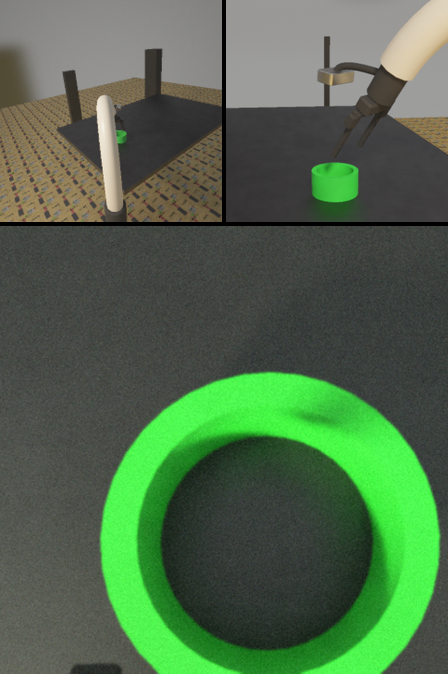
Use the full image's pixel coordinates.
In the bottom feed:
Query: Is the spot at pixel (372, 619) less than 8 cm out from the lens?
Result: no
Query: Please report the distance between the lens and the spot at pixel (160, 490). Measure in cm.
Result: Close to 20.4 cm.
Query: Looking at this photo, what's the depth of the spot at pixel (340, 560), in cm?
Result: It's 22.3 cm away.
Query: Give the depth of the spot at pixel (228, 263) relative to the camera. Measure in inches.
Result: The camera is 9.6 in from the spot at pixel (228, 263).
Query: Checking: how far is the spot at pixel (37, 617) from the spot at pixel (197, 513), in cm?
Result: I get 6.4 cm.
